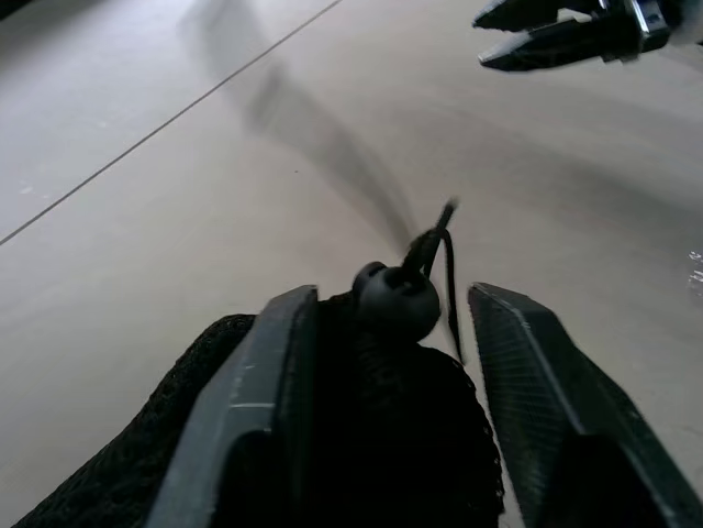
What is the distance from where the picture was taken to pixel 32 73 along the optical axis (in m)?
0.252

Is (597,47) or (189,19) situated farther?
(189,19)

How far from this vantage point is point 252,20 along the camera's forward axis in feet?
1.126

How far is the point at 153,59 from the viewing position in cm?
28.4

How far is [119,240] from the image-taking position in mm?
185

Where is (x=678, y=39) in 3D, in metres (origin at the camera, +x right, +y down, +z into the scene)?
(0.159, -0.110, 0.209)

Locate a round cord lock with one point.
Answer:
(394, 300)

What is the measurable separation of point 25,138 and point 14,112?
2.4 centimetres

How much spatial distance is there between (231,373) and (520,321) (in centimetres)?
5.0

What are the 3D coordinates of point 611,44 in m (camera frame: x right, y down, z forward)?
(0.130, -0.111, 0.215)

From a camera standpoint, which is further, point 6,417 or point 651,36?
point 651,36

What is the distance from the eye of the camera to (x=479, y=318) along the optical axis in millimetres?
104

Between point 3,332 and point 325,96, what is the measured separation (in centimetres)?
22.0

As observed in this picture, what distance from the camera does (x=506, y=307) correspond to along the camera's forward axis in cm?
8.4

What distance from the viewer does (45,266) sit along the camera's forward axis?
17.0 cm

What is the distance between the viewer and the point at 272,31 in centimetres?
33.7

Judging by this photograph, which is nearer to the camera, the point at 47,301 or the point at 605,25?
the point at 47,301

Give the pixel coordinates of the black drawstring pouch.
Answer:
(374, 430)

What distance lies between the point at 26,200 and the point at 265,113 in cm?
13.4
